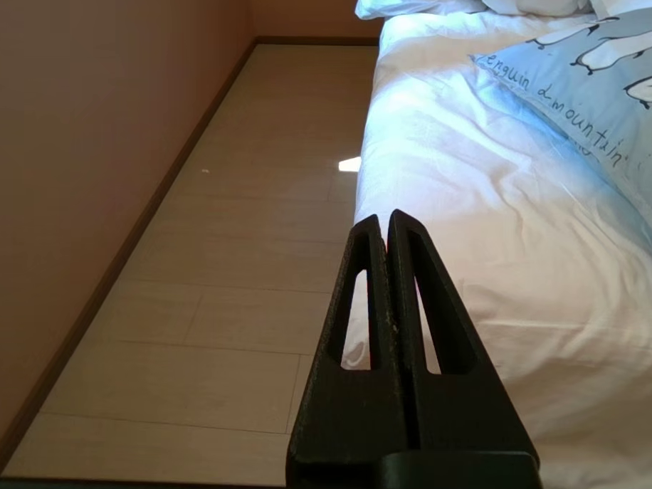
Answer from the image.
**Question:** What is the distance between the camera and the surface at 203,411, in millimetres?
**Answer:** Roughly 1032 millimetres from the viewpoint.

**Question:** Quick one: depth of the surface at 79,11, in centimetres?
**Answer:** Roughly 115.0 centimetres.

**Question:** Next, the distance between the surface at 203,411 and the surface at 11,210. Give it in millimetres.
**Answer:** Straight line: 585 millimetres.

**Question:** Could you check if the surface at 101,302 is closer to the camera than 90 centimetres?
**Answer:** Nope.

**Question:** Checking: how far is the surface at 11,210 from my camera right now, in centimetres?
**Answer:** It's roughly 96.8 centimetres from the lens.

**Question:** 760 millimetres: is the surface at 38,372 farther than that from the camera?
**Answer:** Yep.

